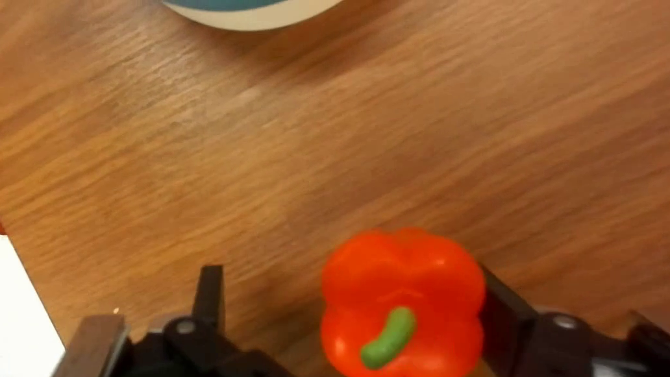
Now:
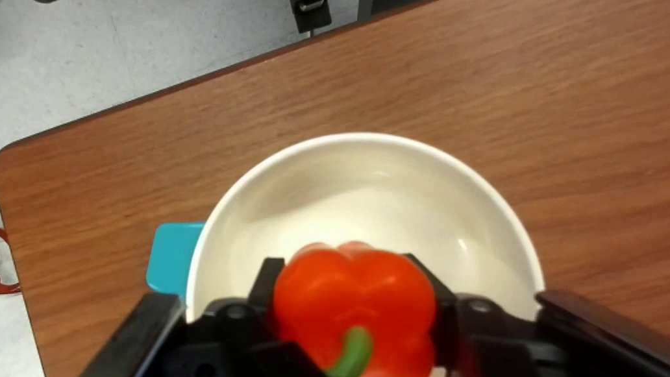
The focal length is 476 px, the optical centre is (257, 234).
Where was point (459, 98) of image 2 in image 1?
out of view
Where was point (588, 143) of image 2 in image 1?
out of view
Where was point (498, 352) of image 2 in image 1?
on the gripper
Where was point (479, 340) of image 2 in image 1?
on the gripper
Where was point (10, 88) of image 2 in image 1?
out of view
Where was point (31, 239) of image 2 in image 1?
out of view
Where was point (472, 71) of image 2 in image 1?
out of view
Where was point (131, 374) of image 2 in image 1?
on the gripper
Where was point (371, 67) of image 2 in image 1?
out of view
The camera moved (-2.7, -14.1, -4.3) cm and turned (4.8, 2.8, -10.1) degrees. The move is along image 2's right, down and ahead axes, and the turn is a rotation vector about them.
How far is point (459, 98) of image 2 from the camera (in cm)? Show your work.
Same point in image 1: out of view, so can't triangulate
Estimated depth ≈ 22.0 cm
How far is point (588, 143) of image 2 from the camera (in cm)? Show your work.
Same point in image 1: out of view, so can't triangulate
Estimated depth ≈ 21.2 cm
